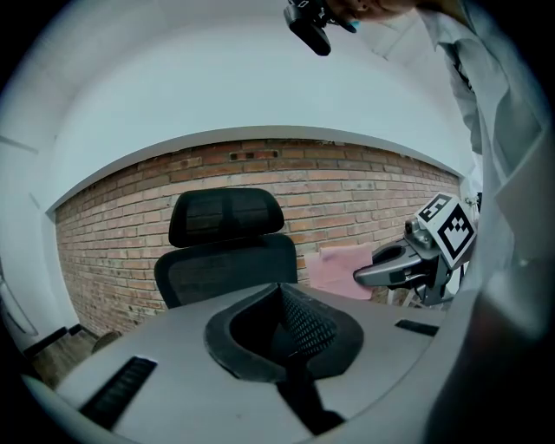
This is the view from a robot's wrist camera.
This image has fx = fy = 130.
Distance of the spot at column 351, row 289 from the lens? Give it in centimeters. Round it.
19
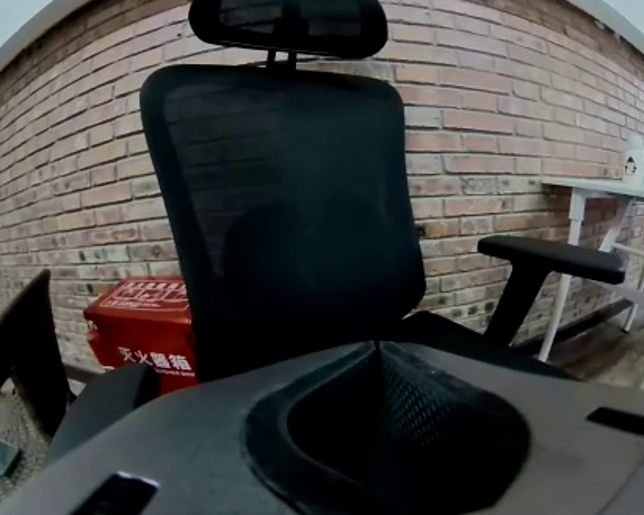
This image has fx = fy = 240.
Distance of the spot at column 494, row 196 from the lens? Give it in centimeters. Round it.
57
